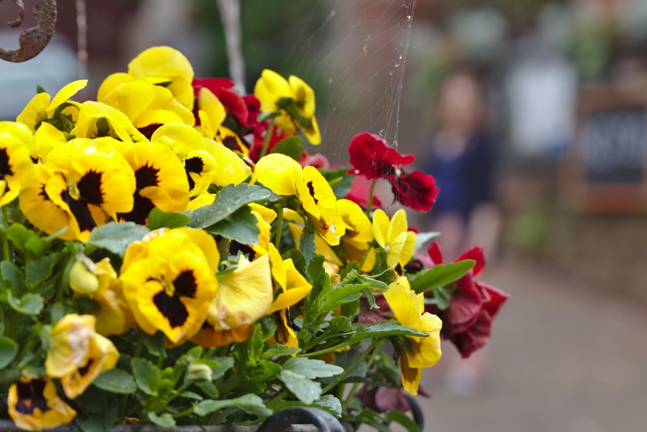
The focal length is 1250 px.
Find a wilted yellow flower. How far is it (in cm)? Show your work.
Location: (171, 281)
Endpoints: (166, 336), (180, 228)
Span in pixels = √((180 − 166)² + (336 − 228)²) = 109 px
Physical span ≈ 5.4 cm
Distance = focal length × physical span / span in pixels = 1250 × 5.4 / 109 = 61.9 cm
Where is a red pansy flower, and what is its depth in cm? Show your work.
Location: (469, 305)
Endpoints: (466, 250), (471, 353)
Span in pixels = √((471 − 466)² + (353 − 250)²) = 103 px
Physical span ≈ 6.7 cm
Distance = focal length × physical span / span in pixels = 1250 × 6.7 / 103 = 81.3 cm
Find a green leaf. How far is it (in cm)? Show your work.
Location: (228, 204)
Endpoints: (189, 222), (268, 189)
Span in pixels = √((268 − 189)² + (222 − 189)²) = 86 px
Physical span ≈ 4.5 cm
Distance = focal length × physical span / span in pixels = 1250 × 4.5 / 86 = 65.4 cm
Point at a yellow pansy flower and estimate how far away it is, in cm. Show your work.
Location: (417, 321)
Endpoints: (403, 277), (417, 393)
Span in pixels = √((417 − 403)² + (393 − 277)²) = 117 px
Physical span ≈ 6.6 cm
Distance = focal length × physical span / span in pixels = 1250 × 6.6 / 117 = 70.5 cm
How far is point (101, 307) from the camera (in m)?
0.62
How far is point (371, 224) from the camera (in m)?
0.78
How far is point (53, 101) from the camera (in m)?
0.72
